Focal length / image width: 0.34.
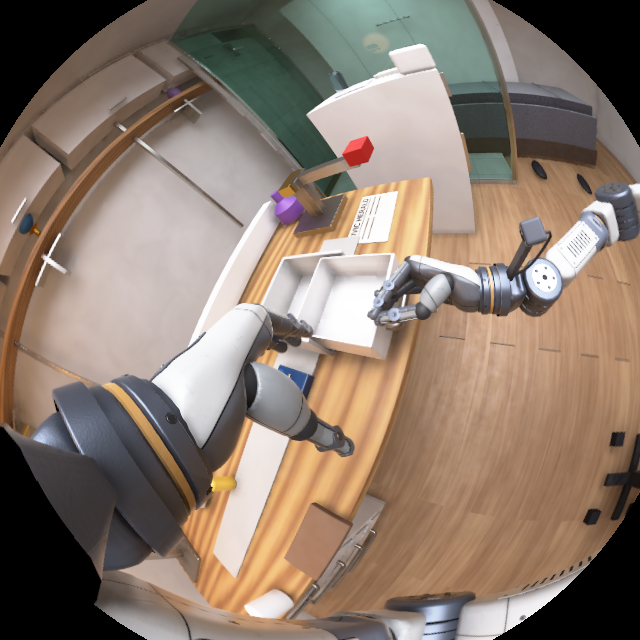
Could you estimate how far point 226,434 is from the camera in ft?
0.222

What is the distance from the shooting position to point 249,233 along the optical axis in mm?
732

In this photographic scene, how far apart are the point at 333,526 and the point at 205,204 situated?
2.180 meters

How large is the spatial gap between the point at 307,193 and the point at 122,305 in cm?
157.1

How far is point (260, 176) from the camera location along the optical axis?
1962 millimetres

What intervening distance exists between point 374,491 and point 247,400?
1160mm

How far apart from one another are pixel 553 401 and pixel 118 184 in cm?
299.1

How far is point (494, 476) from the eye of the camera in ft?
1.868

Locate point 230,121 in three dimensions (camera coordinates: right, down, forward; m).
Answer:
(-0.947, -2.100, 1.499)

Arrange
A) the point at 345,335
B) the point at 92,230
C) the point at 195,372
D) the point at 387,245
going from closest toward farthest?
1. the point at 195,372
2. the point at 345,335
3. the point at 387,245
4. the point at 92,230

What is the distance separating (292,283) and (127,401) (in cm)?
53.6

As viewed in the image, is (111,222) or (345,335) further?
(111,222)

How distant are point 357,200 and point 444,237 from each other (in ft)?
3.066

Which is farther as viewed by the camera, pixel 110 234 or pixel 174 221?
pixel 174 221

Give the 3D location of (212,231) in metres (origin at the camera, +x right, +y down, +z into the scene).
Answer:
(-0.962, -0.792, 1.688)

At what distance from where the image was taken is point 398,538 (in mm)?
641

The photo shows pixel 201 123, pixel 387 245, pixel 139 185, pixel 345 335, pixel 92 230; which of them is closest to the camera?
pixel 345 335

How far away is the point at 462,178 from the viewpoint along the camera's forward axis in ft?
2.640

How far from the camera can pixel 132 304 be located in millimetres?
1227

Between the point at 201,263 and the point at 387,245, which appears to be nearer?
the point at 387,245

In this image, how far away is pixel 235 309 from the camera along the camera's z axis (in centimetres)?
12.5

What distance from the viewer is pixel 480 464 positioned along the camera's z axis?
639 millimetres

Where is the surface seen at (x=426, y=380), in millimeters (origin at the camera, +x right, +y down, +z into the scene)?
(527, 300, 969)
